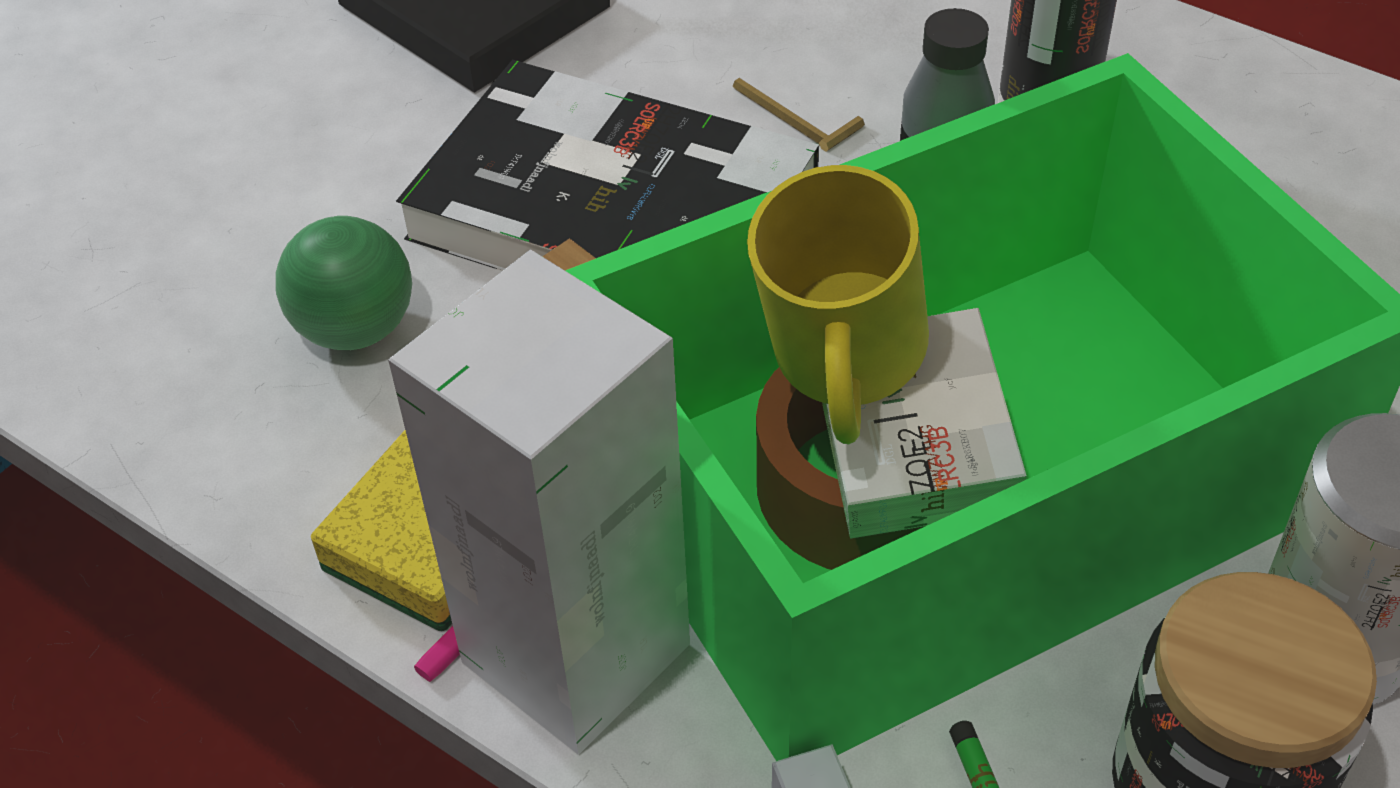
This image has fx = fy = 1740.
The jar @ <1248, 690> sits 621 millimeters from the camera.
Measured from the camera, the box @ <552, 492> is 596 millimeters away.
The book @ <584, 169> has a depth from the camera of 920 millimeters.
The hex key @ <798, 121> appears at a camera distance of 974 millimeters.
